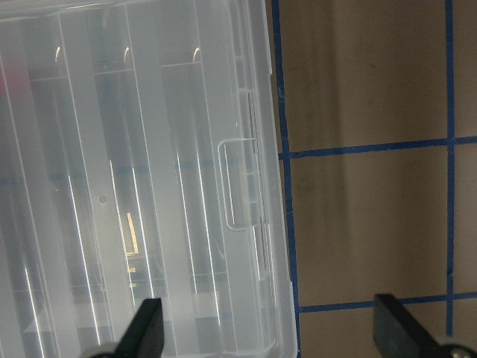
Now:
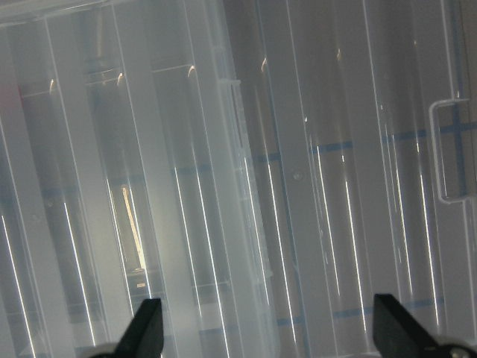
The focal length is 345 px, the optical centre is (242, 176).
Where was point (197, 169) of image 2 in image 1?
[200, 163]
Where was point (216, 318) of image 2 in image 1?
[212, 306]
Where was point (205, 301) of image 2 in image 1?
[202, 290]
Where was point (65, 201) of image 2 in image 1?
[71, 187]
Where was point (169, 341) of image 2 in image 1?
[167, 326]
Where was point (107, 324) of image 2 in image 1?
[108, 306]
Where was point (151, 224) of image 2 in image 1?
[154, 214]
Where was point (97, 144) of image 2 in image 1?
[104, 134]
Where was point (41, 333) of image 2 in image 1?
[44, 311]
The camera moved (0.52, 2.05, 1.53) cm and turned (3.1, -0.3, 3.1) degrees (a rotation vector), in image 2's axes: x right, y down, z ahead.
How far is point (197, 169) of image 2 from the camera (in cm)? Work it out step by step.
In image 1: (200, 163)
Lens distortion: small
With the camera's turn undone = (200, 163) rotated by (-3.1, 0.3, -3.1) degrees = (202, 184)
Disparity in y = 184 - 169 = 15 px
Pixels from centre = 184 - 176 = 8 px
Depth = (focal length * move down - pixels from centre * move ahead) / disparity = (345 * 2.05 - 8 * 1.53) / 15 = (707.25 - 12.24) / 15 = 695.01 / 15 = 46.3 cm
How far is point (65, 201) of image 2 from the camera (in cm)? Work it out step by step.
In image 1: (71, 187)
Lens distortion: small
With the camera's turn undone = (71, 187) rotated by (-3.1, 0.3, -3.1) degrees = (74, 215)
Disparity in y = 215 - 201 = 14 px
Pixels from centre = 215 - 176 = 39 px
Depth = (focal length * move down - pixels from centre * move ahead) / disparity = (345 * 2.05 - 39 * 1.53) / 14 = (707.25 - 59.67) / 14 = 647.58 / 14 = 46.3 cm
